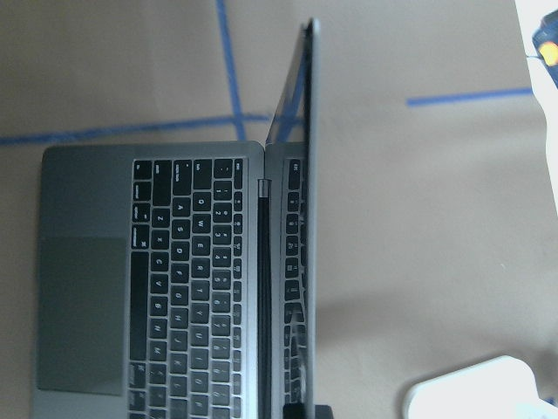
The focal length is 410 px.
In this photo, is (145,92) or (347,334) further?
(347,334)

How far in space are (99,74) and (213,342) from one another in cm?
28.1

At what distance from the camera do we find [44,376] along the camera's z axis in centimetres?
35.4

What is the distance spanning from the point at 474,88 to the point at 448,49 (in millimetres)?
59

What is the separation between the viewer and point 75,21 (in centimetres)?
40.1

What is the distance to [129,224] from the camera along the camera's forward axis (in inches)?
14.42

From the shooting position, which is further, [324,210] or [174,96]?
[324,210]

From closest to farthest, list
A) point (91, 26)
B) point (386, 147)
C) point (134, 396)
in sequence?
1. point (134, 396)
2. point (91, 26)
3. point (386, 147)

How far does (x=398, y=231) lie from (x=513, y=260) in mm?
162

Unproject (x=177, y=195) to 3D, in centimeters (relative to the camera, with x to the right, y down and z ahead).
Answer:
(-9.2, -1.4, 36.6)

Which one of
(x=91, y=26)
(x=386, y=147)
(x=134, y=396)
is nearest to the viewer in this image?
(x=134, y=396)

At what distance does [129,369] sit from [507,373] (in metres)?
0.413

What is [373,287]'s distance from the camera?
0.454 metres

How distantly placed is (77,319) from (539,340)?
1.730ft

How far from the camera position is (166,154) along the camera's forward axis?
0.372 meters

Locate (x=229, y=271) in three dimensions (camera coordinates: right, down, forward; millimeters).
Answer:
(-44, 52, 357)

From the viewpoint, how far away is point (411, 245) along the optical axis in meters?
0.471

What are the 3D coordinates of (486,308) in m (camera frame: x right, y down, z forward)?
(0.250, 0.116, 0.488)

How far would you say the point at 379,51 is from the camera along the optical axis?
482mm

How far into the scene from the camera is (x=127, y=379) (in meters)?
0.353

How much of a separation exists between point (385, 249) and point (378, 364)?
126mm

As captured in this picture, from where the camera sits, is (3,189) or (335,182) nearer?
(3,189)

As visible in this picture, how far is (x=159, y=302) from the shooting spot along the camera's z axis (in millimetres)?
359
